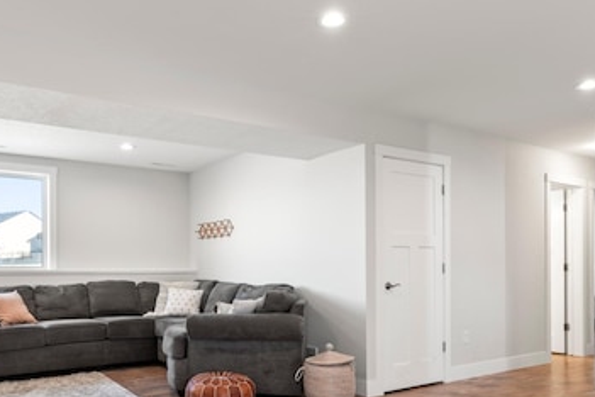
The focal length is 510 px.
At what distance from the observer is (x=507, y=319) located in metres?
5.45

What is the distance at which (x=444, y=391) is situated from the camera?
14.6 ft

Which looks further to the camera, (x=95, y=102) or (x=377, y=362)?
(x=377, y=362)

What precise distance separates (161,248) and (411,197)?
3.82 metres

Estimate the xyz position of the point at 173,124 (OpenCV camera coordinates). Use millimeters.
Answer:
(-875, -503, 3554)

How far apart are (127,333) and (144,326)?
7.9 inches

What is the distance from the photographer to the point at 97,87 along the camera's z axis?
3061mm

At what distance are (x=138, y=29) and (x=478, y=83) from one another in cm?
245

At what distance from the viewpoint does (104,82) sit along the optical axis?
3.09m

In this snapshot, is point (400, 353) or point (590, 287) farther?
point (590, 287)

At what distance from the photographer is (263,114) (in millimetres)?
3799

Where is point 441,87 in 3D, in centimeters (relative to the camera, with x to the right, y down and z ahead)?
(105, -80, 402)

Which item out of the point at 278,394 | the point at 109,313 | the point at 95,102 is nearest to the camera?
the point at 95,102

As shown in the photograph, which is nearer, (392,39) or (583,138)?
(392,39)

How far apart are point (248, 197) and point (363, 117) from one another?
2.02 m

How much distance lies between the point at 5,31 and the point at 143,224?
4369 mm

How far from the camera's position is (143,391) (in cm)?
420

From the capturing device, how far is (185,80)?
11.3ft

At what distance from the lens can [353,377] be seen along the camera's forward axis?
3902mm

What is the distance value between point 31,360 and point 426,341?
3.84 meters

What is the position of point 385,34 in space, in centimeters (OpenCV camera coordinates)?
(48, -91, 310)

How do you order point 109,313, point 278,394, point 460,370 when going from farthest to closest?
point 109,313 → point 460,370 → point 278,394

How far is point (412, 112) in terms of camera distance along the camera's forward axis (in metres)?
4.65
